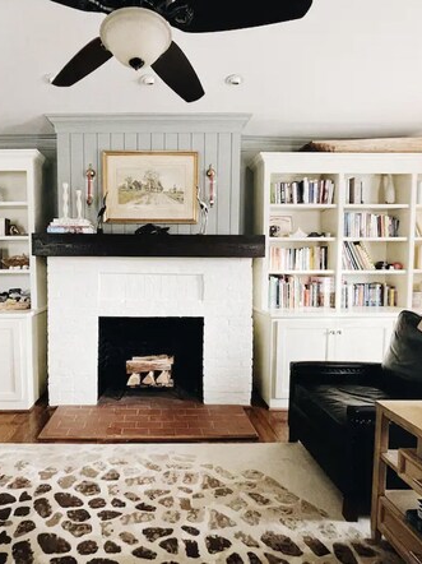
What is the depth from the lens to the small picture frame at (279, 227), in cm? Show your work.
Edges: (269, 226), (293, 226)
Real size parallel to the image plane ≈ 22.6 cm
Size in the image = 293 - 269 = 24 px
Focal length ≈ 390 px
Depth = focal length · real size / size in the image = 390 · 22.6 / 24 = 367.2 cm
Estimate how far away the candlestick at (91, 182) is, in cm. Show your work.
Edges: (90, 164), (90, 205)
Real size parallel to the image plane ≈ 34.5 cm
Size in the image = 205 - 164 = 41 px
Depth = focal length · real size / size in the image = 390 · 34.5 / 41 = 328.2 cm
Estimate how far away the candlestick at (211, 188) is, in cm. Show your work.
Edges: (210, 164), (210, 207)
Real size parallel to the image plane ≈ 35.3 cm
Size in the image = 207 - 164 = 43 px
Depth = focal length · real size / size in the image = 390 · 35.3 / 43 = 320.2 cm
